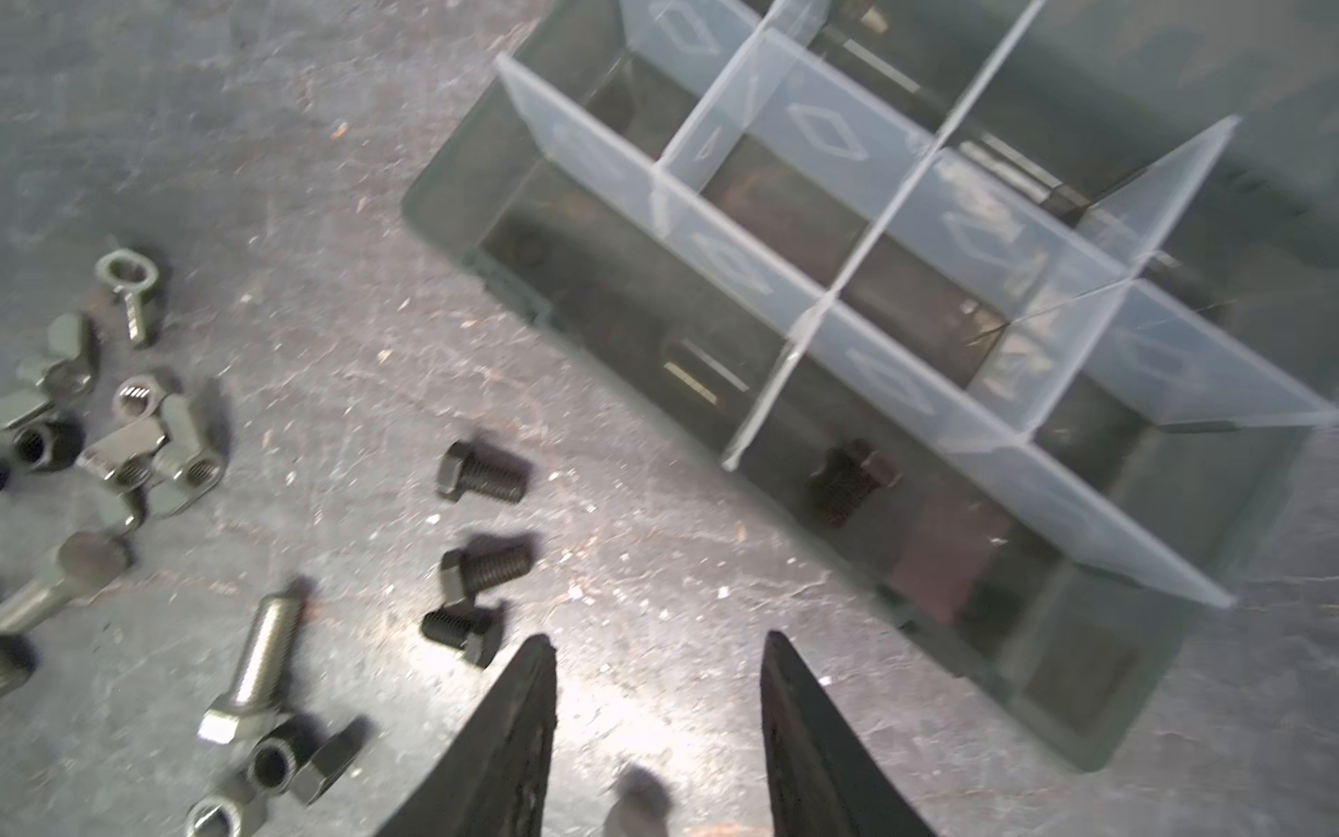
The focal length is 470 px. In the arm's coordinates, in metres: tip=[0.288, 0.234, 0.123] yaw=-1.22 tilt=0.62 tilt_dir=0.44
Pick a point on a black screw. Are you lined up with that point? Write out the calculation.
Black screw: pixel (462, 475)
Where the gripper would land if it went straight down: (670, 567)
Gap right in the image: about -0.085 m
Gap up in the image: about 0.038 m
Image right, in the arm's axes = (cos(yaw), sin(yaw)) = (cos(-1.22), sin(-1.22)) = (0.344, -0.939)
Image up, in the arm's axes = (-sin(yaw), cos(yaw)) = (0.939, 0.344)
Move = gap right * image right + gap up * image up = -0.085 * (0.344, -0.939) + 0.038 * (0.939, 0.344) = (0.006, 0.093) m
Goal = tip + move = (0.288, 0.234) + (0.006, 0.093) = (0.294, 0.327) m
Length of the move = sqrt(0.006^2 + 0.093^2) = 0.093 m
Lined up (within 0.02 m)? 0.093 >= 0.02, so no
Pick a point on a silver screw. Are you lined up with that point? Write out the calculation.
Silver screw: pixel (104, 559)
Where the gripper would land if it went straight down: (670, 567)
Gap right in the image: about -0.258 m
Gap up in the image: about 0.003 m
Image right, in the arm's axes = (cos(yaw), sin(yaw)) = (cos(-1.22), sin(-1.22)) = (0.344, -0.939)
Image up, in the arm's axes = (-sin(yaw), cos(yaw)) = (0.939, 0.344)
Move = gap right * image right + gap up * image up = -0.258 * (0.344, -0.939) + 0.003 * (0.939, 0.344) = (-0.086, 0.243) m
Goal = tip + move = (0.288, 0.234) + (-0.086, 0.243) = (0.202, 0.477) m
Length of the move = sqrt((-0.086)^2 + 0.243^2) = 0.258 m
Lined up (within 0.02 m)? 0.258 >= 0.02, so no
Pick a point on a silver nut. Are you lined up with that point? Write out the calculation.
Silver nut: pixel (225, 806)
Where the gripper would land if it went straight down: (670, 567)
Gap right in the image: about -0.182 m
Gap up in the image: about -0.088 m
Image right, in the arm's axes = (cos(yaw), sin(yaw)) = (cos(-1.22), sin(-1.22)) = (0.344, -0.939)
Image up, in the arm's axes = (-sin(yaw), cos(yaw)) = (0.939, 0.344)
Move = gap right * image right + gap up * image up = -0.182 * (0.344, -0.939) + (-0.088) * (0.939, 0.344) = (-0.145, 0.141) m
Goal = tip + move = (0.288, 0.234) + (-0.145, 0.141) = (0.143, 0.375) m
Length of the move = sqrt((-0.145)^2 + 0.141^2) = 0.202 m
Lined up (within 0.02 m)? 0.202 >= 0.02, so no
